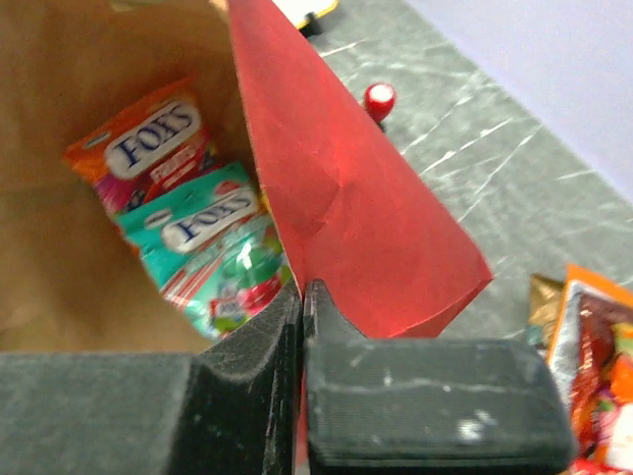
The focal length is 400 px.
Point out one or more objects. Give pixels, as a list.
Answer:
- red wall [366,229]

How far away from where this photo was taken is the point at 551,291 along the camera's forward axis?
0.391 metres

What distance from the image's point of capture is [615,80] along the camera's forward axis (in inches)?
18.30

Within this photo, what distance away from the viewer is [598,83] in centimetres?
48.0

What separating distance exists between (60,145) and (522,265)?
0.455 metres

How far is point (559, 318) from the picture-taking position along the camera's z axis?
36.4 centimetres

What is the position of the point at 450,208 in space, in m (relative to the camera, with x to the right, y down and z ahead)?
(0.157, -0.034, 0.469)

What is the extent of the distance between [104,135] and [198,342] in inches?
7.28

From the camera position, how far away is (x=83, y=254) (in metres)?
0.325

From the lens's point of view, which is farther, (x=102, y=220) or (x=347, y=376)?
(x=102, y=220)

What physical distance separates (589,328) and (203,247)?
1.116 feet

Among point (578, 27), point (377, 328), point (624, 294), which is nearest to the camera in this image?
point (377, 328)

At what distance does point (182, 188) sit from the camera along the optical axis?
33.3 centimetres

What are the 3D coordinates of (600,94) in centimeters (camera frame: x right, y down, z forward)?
(35.2, -17.7, 48.4)

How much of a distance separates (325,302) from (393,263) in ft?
0.296

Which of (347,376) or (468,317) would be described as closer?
(347,376)

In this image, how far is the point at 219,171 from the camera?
1.146 ft

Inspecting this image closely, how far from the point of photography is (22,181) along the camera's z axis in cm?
27.4
